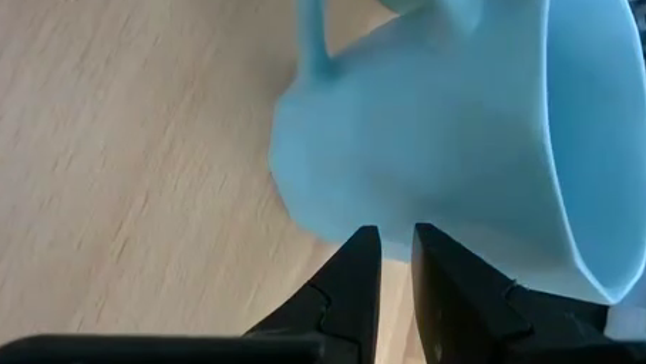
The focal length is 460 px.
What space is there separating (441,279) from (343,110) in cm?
6.8

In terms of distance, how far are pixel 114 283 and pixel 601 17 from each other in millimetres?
158

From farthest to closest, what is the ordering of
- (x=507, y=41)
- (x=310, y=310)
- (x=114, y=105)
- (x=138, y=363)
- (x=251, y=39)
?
(x=251, y=39), (x=114, y=105), (x=507, y=41), (x=310, y=310), (x=138, y=363)

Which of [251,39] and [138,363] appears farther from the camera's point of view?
[251,39]

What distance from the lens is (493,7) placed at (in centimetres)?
10.3

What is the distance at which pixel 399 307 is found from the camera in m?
0.20

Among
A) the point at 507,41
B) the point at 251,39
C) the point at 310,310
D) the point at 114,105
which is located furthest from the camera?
the point at 251,39

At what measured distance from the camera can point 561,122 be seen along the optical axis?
0.15 m

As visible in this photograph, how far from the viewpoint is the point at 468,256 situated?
8.2 centimetres

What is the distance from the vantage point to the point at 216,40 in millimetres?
149

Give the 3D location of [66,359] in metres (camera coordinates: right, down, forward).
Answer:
(-0.019, 0.013, 0.036)

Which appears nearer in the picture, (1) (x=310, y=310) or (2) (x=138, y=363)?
(2) (x=138, y=363)

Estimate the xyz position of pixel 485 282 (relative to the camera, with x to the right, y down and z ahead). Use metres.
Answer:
(0.026, 0.016, 0.072)

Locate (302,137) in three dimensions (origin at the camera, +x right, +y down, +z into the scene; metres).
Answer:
(-0.006, -0.014, 0.147)

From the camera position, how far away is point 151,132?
0.437 ft

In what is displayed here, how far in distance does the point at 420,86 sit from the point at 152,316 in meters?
0.10

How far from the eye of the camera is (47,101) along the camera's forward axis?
0.12 metres

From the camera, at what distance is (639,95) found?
0.463 feet

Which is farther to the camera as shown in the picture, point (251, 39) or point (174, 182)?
point (251, 39)

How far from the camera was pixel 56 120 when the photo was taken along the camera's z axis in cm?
11.7

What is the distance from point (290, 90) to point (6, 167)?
0.08 m

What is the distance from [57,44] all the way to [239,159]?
2.35 inches

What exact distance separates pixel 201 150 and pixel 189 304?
46mm
